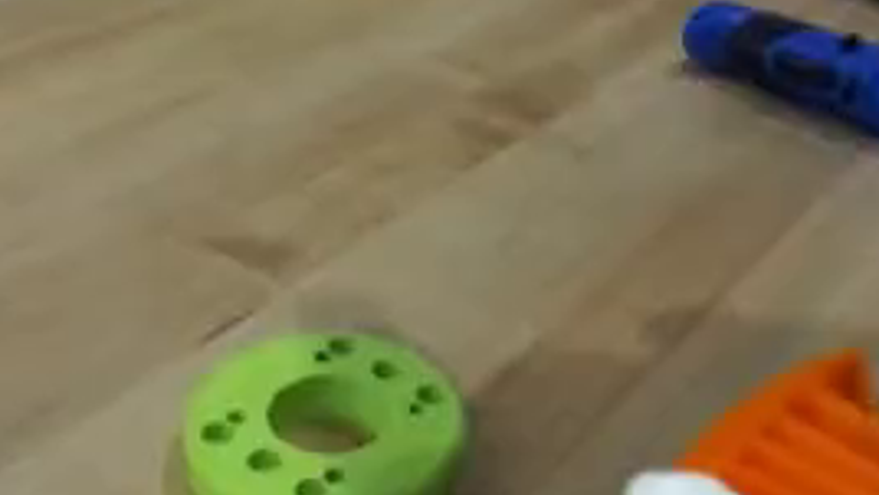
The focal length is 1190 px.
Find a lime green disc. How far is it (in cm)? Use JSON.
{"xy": [326, 421], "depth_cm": 40.0}
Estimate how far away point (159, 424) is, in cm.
39.6
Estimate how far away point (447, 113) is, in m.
0.594
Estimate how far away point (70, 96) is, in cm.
55.9
